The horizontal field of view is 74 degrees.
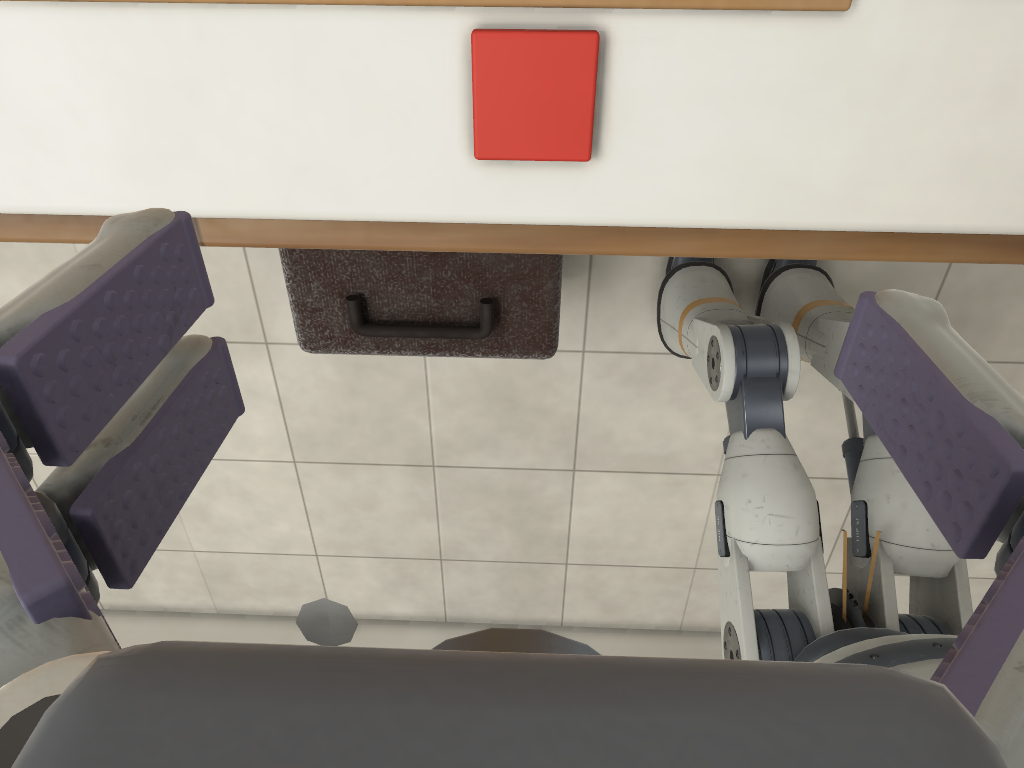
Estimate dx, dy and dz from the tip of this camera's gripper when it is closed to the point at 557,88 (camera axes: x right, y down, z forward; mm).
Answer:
(17, -119, 170)

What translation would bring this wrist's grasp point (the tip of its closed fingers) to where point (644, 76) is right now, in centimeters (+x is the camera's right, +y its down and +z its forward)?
(5.6, -12.6, 17.3)

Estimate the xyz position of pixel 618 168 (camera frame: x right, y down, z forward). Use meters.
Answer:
(0.051, -0.104, 0.329)

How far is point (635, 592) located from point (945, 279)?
0.960m

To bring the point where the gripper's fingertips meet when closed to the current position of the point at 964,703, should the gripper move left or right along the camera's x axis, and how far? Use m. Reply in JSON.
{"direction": "right", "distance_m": 0.037}

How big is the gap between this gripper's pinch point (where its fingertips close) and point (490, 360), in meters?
1.165

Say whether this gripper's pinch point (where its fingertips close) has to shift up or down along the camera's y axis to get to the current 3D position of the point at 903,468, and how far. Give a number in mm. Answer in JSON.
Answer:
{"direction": "down", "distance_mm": 25}

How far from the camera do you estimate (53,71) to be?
0.313m

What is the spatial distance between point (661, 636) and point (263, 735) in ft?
6.140

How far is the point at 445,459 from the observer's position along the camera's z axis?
56.90 inches

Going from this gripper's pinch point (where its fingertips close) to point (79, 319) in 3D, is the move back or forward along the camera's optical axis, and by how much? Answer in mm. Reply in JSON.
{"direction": "back", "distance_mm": 39}

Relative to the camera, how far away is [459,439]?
141.2 centimetres

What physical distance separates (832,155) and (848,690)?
0.351m

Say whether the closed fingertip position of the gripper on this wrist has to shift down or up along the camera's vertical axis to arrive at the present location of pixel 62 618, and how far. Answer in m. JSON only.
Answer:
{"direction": "down", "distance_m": 0.031}

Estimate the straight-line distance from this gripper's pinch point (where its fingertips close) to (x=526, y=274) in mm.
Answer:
782

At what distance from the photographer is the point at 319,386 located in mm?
1347

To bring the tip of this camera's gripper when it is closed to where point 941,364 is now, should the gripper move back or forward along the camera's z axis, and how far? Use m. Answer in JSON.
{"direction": "back", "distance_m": 0.027}

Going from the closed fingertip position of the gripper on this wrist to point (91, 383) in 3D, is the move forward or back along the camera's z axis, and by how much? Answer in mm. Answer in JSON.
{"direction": "back", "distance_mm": 36}

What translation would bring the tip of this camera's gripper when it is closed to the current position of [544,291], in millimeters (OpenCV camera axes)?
(40, -113, 784)

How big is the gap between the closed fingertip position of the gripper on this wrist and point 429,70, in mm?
221
